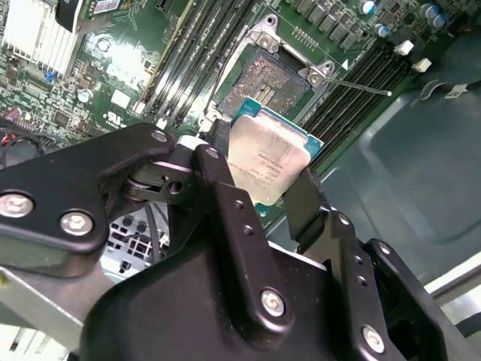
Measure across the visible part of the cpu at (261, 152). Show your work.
Real size ≈ 4.3 cm
Edge pixels: (231, 126), (294, 181)
Size in the image = √((294 - 231)² + (181 - 126)²) = 84 px
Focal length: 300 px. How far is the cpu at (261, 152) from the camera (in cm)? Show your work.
Distance = focal length × real size / size in the image = 300 × 4.3 / 84 = 15.4 cm
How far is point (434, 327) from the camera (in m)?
0.084
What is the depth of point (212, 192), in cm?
8.9
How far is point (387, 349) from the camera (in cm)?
6.6
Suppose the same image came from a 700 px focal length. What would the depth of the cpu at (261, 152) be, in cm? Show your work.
Distance = focal length × real size / size in the image = 700 × 4.3 / 84 = 35.8 cm
